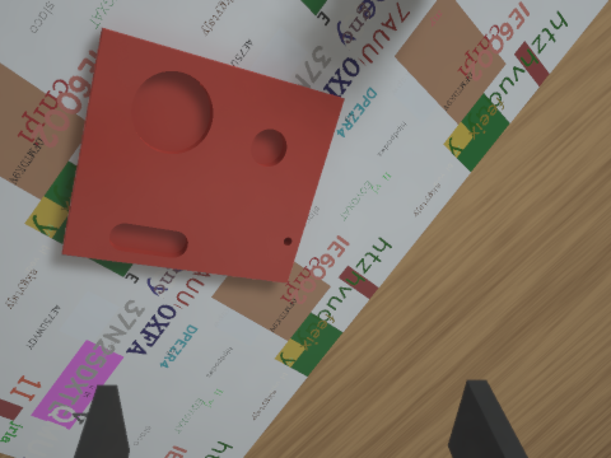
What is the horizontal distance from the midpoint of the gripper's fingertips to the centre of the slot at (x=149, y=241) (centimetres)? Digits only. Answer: 2.3
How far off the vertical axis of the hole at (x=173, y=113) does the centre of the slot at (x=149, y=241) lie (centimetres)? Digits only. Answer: 6.8
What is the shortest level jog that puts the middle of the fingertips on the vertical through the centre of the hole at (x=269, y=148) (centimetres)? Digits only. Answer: 5.9
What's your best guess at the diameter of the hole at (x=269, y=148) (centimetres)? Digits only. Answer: 2.1
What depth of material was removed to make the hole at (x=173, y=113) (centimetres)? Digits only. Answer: 0.7
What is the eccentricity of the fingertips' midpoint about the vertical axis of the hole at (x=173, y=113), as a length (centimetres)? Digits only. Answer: 4.9
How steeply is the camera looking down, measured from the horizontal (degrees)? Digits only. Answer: 59
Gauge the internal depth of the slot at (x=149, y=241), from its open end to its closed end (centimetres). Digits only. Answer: 0.6
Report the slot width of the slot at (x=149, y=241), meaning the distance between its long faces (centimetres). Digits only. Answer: 1.6
